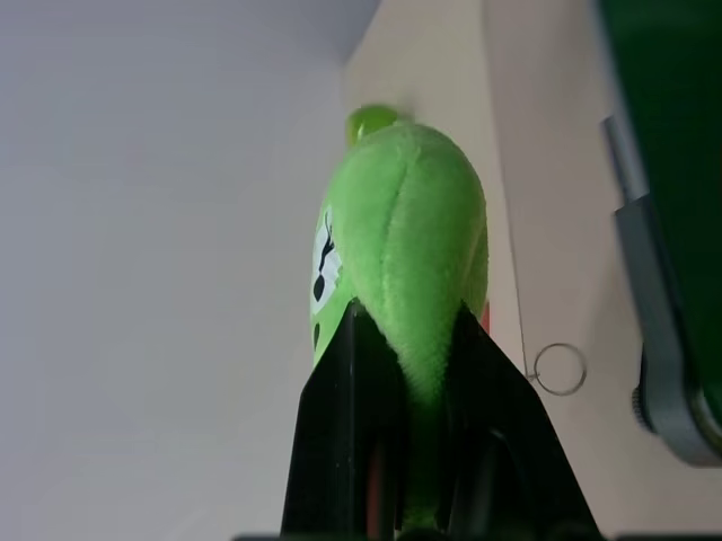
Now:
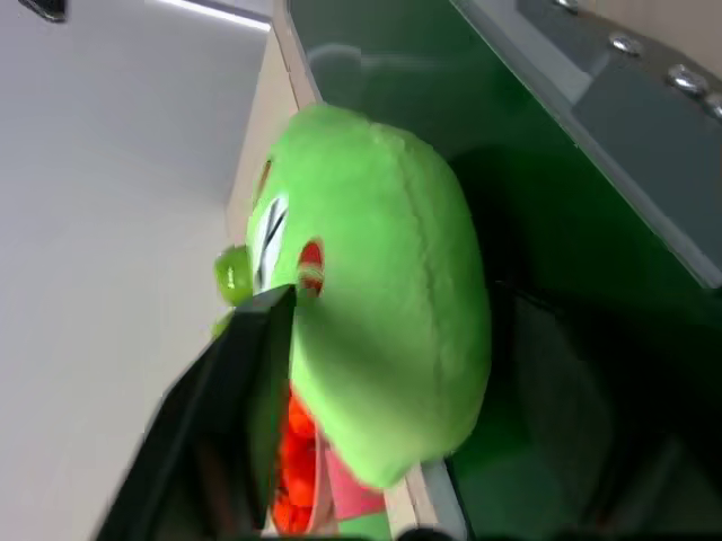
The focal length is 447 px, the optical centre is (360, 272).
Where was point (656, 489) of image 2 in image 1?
on the gripper
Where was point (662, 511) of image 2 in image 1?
on the gripper
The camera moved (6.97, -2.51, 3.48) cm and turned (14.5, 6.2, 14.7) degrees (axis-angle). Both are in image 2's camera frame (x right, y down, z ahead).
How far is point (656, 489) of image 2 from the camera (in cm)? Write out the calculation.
Same point in image 1: it moves with the camera, so can't triangulate
Estimated depth ≈ 6.5 cm
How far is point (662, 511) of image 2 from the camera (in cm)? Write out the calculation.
Same point in image 1: it moves with the camera, so can't triangulate
Estimated depth ≈ 6.4 cm
